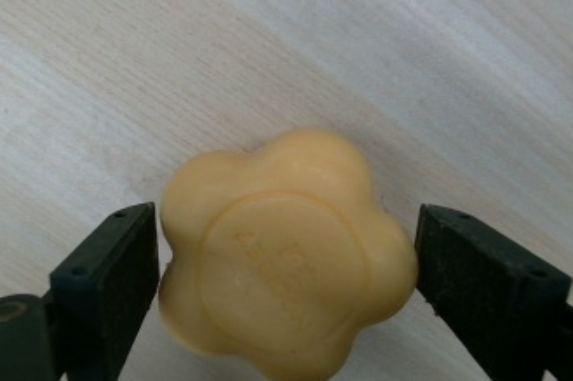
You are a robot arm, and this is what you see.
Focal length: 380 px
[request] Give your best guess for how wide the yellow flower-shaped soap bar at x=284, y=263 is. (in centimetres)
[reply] 5.3 cm.
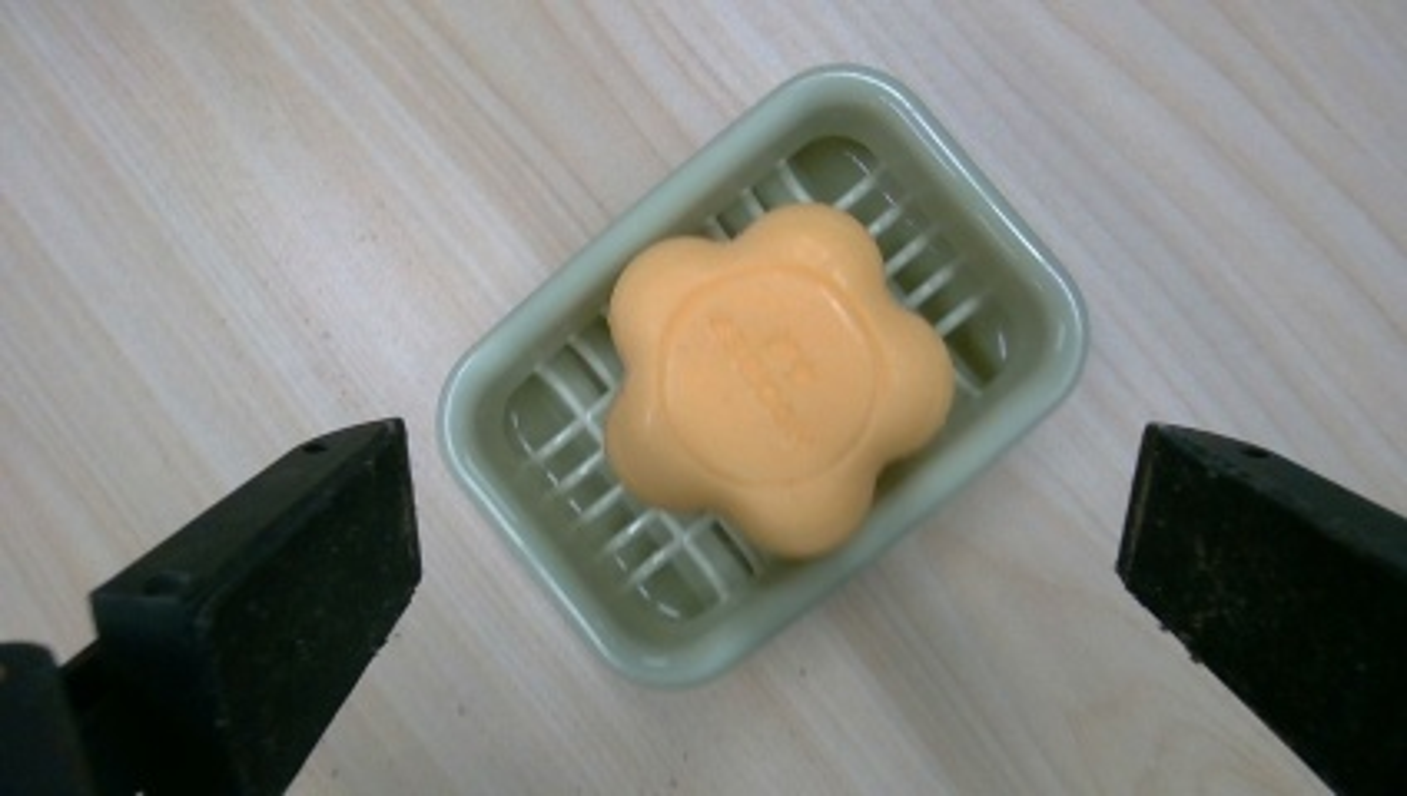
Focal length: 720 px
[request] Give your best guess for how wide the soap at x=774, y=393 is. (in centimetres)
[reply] 5.9 cm.
